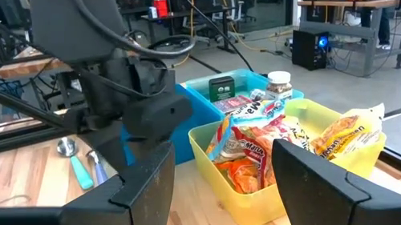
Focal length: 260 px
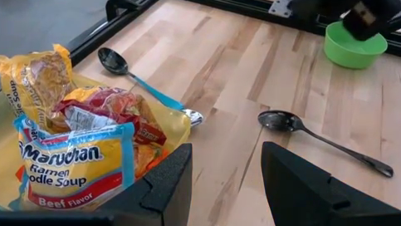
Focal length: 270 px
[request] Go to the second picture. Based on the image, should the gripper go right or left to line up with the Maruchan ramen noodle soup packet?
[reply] left
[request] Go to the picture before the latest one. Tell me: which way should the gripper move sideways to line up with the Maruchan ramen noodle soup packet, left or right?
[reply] right
